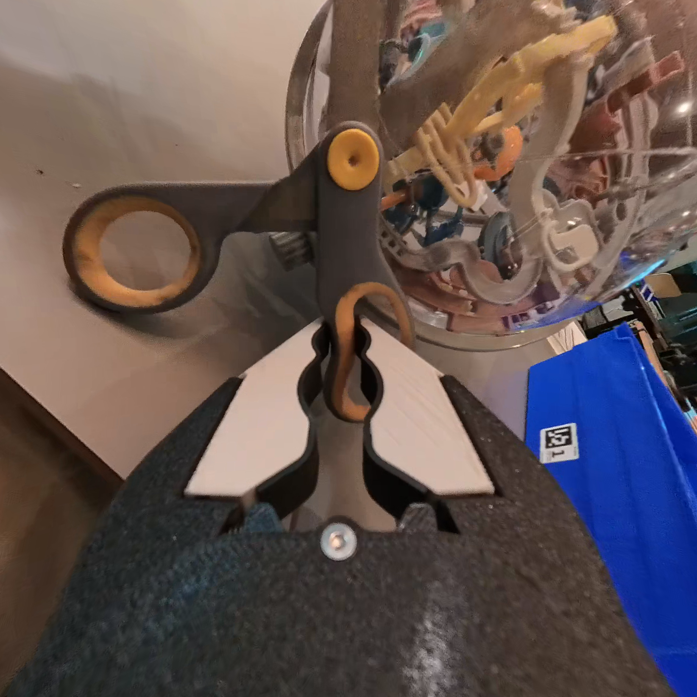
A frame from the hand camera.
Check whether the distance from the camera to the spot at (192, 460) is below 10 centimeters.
Yes
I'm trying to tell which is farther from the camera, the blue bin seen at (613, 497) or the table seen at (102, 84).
the blue bin
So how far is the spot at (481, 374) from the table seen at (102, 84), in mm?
330 millimeters or so.
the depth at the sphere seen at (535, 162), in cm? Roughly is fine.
Close to 12 centimeters.
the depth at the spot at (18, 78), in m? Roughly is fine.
Its depth is about 0.13 meters.
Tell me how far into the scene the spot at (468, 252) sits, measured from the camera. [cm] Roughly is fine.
Roughly 14 centimeters.
